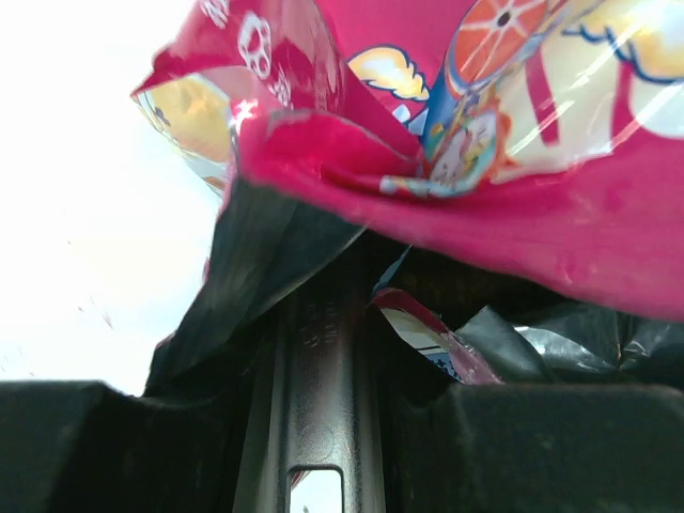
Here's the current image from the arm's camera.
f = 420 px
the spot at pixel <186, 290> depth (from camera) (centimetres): 28.7
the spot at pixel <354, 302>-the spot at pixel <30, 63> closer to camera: spot at pixel <354, 302>
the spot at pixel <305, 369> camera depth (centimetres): 10.6
